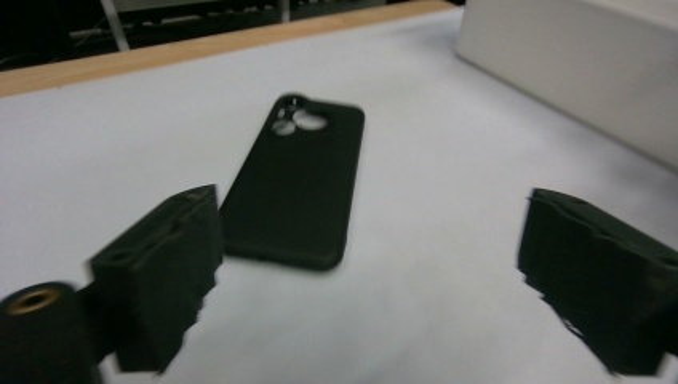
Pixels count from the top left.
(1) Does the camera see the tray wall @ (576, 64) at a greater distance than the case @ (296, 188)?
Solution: yes
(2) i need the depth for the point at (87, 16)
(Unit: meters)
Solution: about 1.334 m
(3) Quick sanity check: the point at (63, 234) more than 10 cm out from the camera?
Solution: yes
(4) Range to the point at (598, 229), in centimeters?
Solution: about 7.2 cm
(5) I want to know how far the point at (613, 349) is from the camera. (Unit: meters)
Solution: about 0.067 m
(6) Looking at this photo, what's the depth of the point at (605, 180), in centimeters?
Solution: about 27.2 cm
